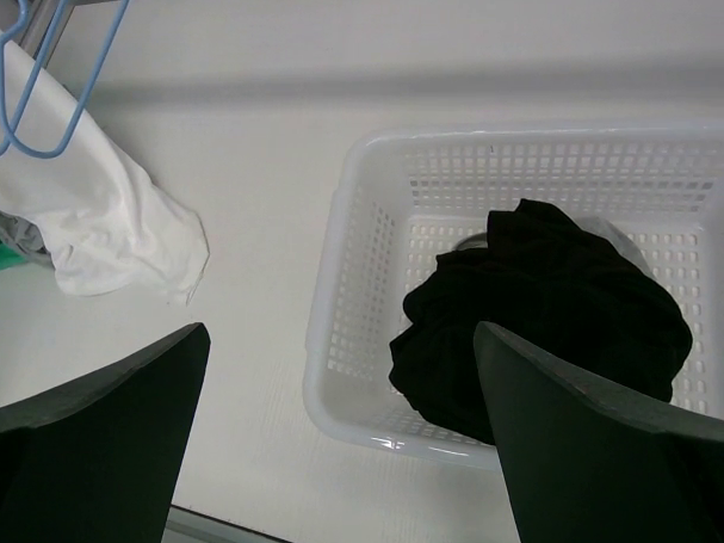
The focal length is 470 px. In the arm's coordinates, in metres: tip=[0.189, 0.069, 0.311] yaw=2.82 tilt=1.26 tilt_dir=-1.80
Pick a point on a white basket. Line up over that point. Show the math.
White basket: pixel (418, 191)
Going straight down, the gripper lands at: (422, 403)
Error right in the picture ≈ 0.002 m
Error up in the picture ≈ 0.207 m
Picture right, in the arm's axes = (cos(yaw), sin(yaw)) = (cos(2.82), sin(2.82)) = (-0.949, 0.316)
Picture up, in the arm's axes = (-sin(yaw), cos(yaw)) = (-0.316, -0.949)
Move = error right · picture right + error up · picture up = 0.002 · (-0.949, 0.316) + 0.207 · (-0.316, -0.949) = (-0.067, -0.196) m
New position = tip + move = (0.189, 0.069) + (-0.067, -0.196) = (0.122, -0.127) m
Length of the move = √((-0.067)² + (-0.196)²) = 0.207 m
Lined up before moving (within 0.02 m)? 0.207 ≥ 0.02, so no
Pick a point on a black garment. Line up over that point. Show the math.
Black garment: pixel (548, 281)
Going straight down, the gripper lands at: (422, 403)
Error right in the picture ≈ 0.091 m
Error up in the picture ≈ 0.071 m
Picture right, in the arm's axes = (cos(yaw), sin(yaw)) = (cos(2.82), sin(2.82)) = (-0.949, 0.316)
Picture up, in the arm's axes = (-sin(yaw), cos(yaw)) = (-0.316, -0.949)
Move = error right · picture right + error up · picture up = 0.091 · (-0.949, 0.316) + 0.071 · (-0.316, -0.949) = (-0.109, -0.039) m
New position = tip + move = (0.189, 0.069) + (-0.109, -0.039) = (0.080, 0.030) m
Length of the move = √((-0.109)² + (-0.039)²) = 0.116 m
Lined up before moving (within 0.02 m)? 0.116 ≥ 0.02, so no
